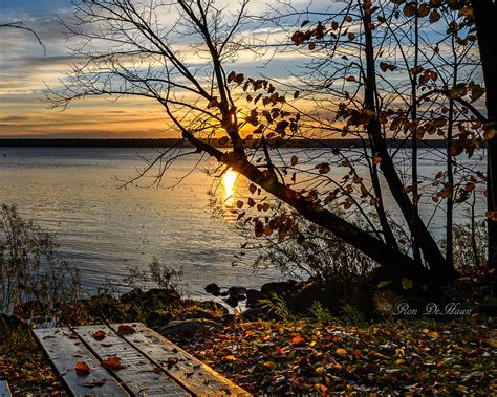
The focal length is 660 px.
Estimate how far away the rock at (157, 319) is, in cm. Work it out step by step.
Endpoints: (146, 318), (172, 318)
Physical size ~ 38.9 cm
Apparent size = 172 - 146 = 26 px
Depth = focal length * physical size / apparent size = 660 * 38.9 / 26 = 987.5 cm
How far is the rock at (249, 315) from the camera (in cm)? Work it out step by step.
Endpoints: (240, 315), (261, 315)
Physical size ~ 35.6 cm
Apparent size = 261 - 240 = 21 px
Depth = focal length * physical size / apparent size = 660 * 35.6 / 21 = 1118.9 cm
